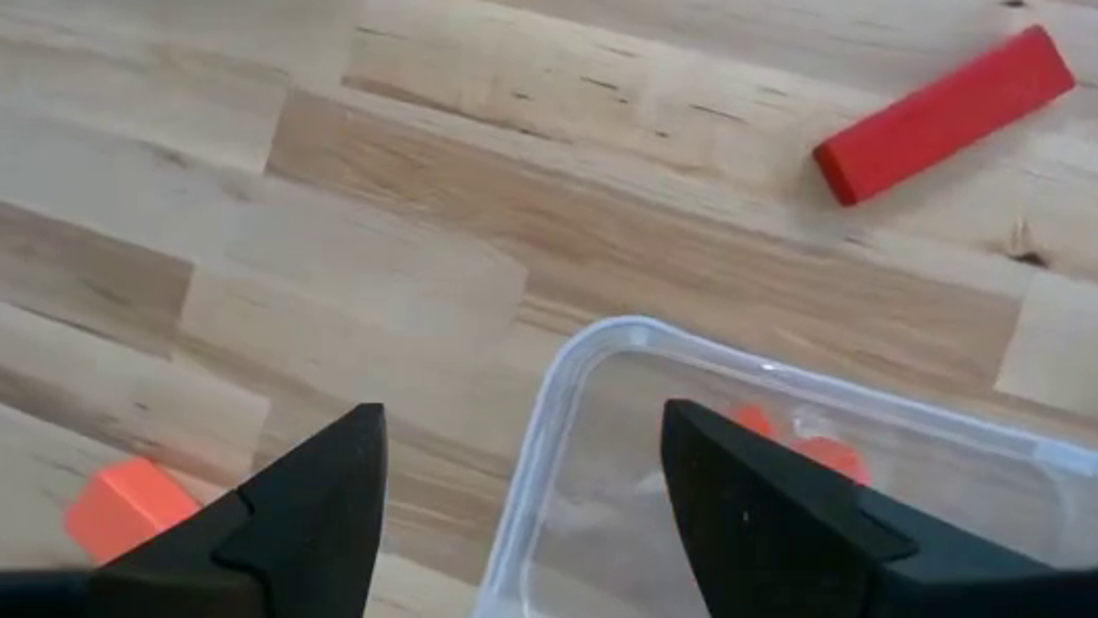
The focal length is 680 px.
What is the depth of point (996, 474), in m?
0.239
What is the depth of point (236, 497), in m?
0.073
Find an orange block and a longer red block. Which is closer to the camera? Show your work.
Orange block: pixel (132, 502), depth: about 26.3 cm
Longer red block: pixel (1005, 84), depth: about 22.6 cm
Comparison: 22.6 < 26.3
Answer: longer red block
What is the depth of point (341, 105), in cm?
28.0
